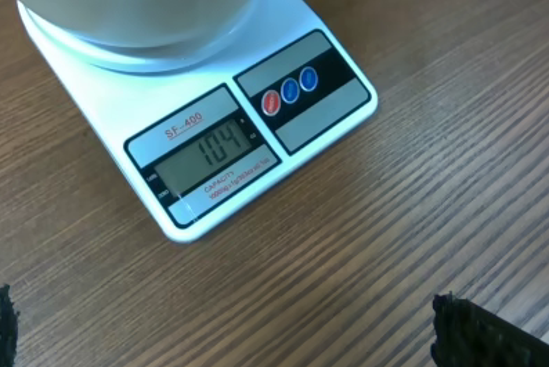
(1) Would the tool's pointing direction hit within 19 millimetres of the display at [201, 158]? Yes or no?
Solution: No.
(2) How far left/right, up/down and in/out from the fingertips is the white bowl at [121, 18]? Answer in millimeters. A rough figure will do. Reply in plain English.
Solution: About 47 millimetres to the left, 43 millimetres up and 121 millimetres forward.
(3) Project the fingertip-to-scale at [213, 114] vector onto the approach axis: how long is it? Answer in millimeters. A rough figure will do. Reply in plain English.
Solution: Something like 162 millimetres.
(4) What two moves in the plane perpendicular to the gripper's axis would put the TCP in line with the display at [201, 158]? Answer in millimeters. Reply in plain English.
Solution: Aligning the claw with the display at [201, 158] in the end effector's frame takes 18 millimetres to the left and 33 millimetres down.
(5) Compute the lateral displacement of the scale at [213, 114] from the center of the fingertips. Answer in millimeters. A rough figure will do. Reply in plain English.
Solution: It comes to 11 millimetres to the left.
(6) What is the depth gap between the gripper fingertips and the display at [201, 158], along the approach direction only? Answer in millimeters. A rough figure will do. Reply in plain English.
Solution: Approx. 145 millimetres.
